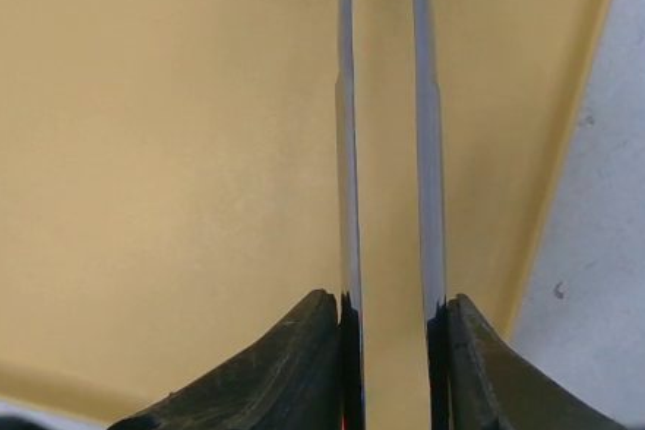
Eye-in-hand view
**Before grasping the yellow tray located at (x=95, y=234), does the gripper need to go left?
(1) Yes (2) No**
1

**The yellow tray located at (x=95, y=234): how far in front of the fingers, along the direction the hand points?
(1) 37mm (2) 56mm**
2

